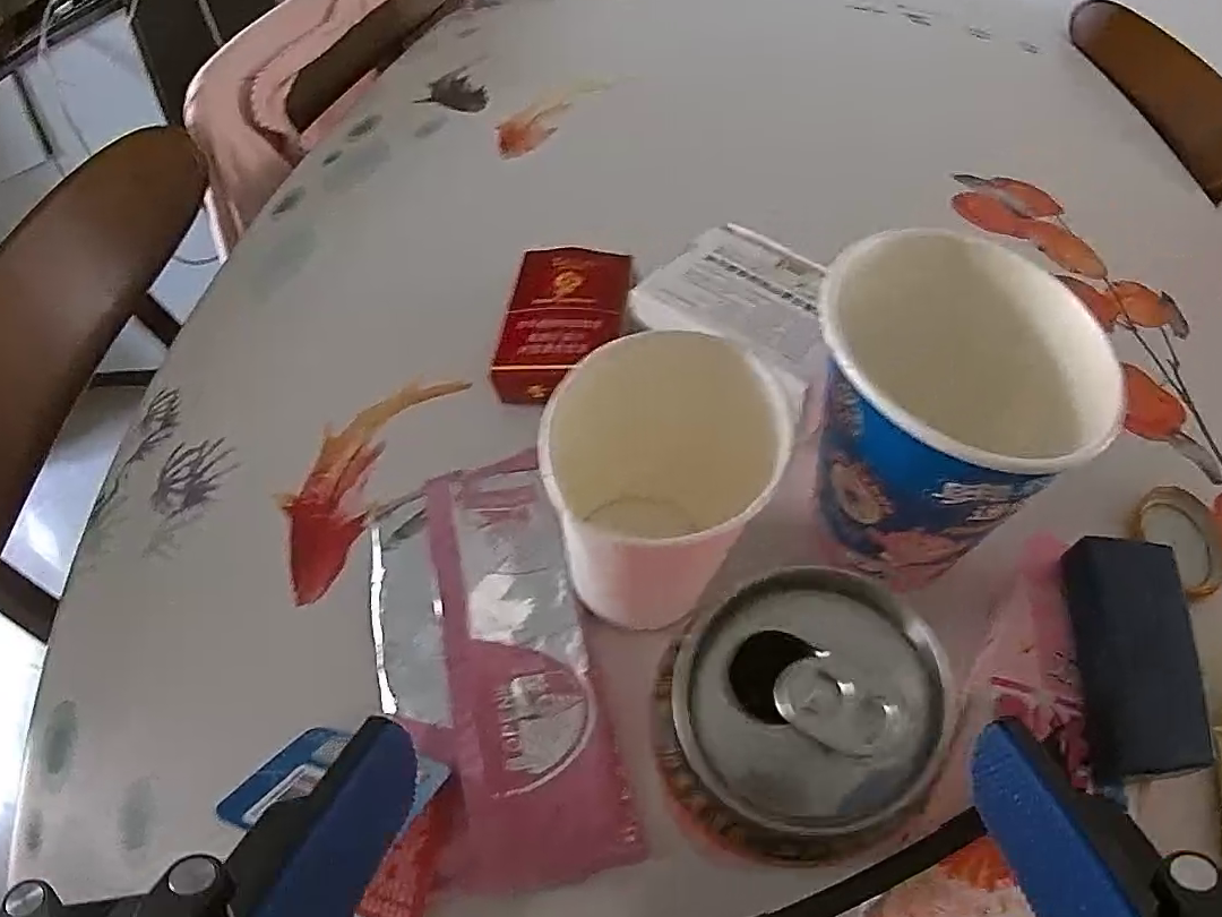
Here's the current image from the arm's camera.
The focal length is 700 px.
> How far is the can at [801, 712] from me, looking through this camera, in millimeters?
~127 millimeters.
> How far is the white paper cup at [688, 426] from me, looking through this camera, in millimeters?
~216 millimeters.
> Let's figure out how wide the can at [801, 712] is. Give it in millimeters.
~58 millimeters.
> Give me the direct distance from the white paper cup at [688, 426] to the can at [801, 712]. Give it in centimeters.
~11.5 centimeters.
